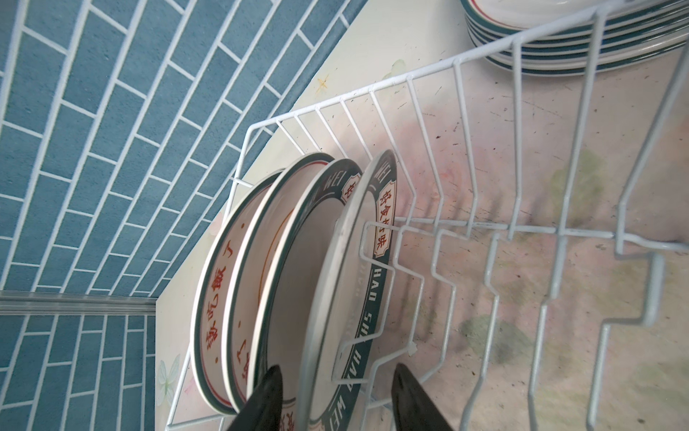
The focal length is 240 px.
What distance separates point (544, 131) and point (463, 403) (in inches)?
8.09

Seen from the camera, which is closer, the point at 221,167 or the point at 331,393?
the point at 331,393

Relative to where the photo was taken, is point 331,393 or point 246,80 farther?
point 246,80

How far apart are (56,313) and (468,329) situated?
0.802 m

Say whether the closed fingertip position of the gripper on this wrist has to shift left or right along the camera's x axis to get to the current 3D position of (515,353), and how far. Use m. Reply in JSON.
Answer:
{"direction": "right", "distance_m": 0.129}

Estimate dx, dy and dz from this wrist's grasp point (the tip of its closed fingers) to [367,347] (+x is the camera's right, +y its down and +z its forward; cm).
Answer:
(3.0, 4.1, 11.9)

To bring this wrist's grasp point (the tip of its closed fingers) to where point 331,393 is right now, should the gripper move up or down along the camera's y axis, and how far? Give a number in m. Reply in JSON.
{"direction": "down", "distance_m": 0.044}

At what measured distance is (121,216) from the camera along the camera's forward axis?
47.6 centimetres

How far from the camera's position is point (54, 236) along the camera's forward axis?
45.0 cm

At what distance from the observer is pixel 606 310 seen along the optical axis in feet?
0.489

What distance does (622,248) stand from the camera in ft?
0.493

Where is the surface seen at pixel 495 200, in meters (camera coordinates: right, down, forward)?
(0.133, -0.027, 0.199)

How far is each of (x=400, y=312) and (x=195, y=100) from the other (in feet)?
1.416

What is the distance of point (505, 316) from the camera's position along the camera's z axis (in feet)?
0.587

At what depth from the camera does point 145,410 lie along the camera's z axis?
1.767ft

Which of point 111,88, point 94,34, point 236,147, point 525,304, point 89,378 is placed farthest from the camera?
point 89,378

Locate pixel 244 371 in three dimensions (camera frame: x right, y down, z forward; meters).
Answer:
(-0.046, 0.064, 0.122)

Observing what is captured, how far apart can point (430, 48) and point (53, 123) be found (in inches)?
20.22

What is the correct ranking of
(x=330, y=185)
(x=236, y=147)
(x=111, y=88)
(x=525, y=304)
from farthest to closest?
(x=236, y=147), (x=111, y=88), (x=525, y=304), (x=330, y=185)

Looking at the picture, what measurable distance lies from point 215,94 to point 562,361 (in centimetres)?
51.5

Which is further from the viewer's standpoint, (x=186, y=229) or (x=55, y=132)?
(x=186, y=229)

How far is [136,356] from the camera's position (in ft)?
1.932

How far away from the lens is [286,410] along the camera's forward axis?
0.121 m

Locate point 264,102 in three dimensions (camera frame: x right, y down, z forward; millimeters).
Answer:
(-129, -226, 439)

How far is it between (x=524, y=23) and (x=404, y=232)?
0.166 m

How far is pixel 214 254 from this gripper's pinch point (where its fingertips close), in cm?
9.1

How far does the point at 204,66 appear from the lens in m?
0.368
